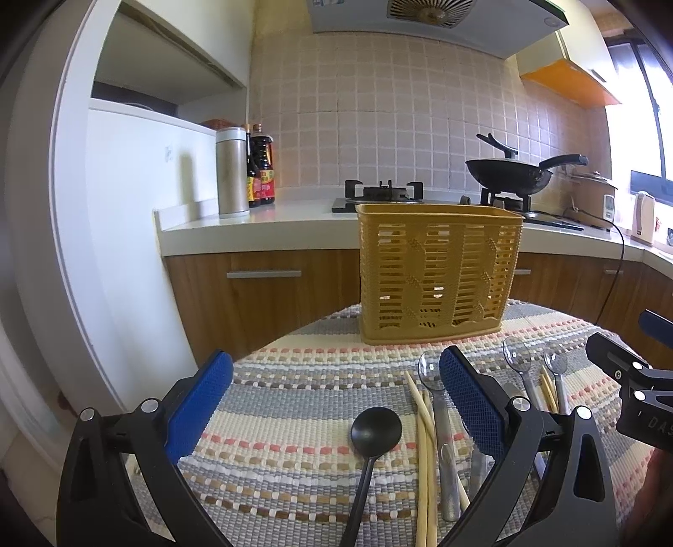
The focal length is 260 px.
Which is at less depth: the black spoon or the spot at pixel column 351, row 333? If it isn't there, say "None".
black spoon

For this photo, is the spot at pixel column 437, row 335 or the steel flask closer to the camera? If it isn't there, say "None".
spot at pixel column 437, row 335

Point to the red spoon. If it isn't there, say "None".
None

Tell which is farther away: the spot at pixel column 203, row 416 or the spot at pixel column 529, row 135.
spot at pixel column 529, row 135

